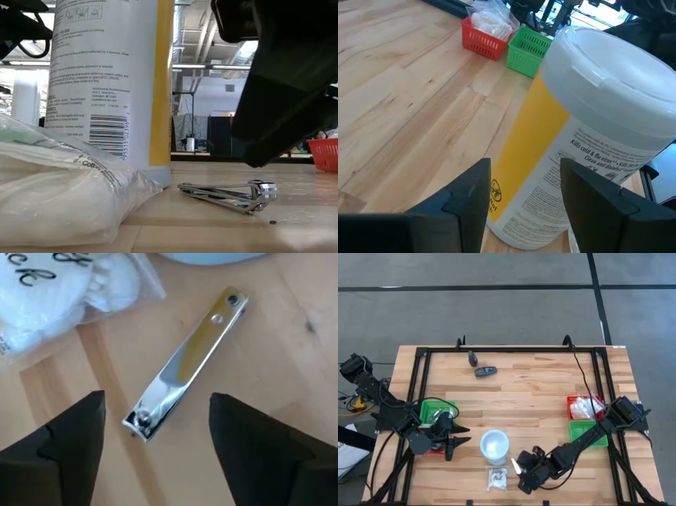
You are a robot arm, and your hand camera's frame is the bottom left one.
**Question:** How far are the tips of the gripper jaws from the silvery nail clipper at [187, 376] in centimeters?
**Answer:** 2.6

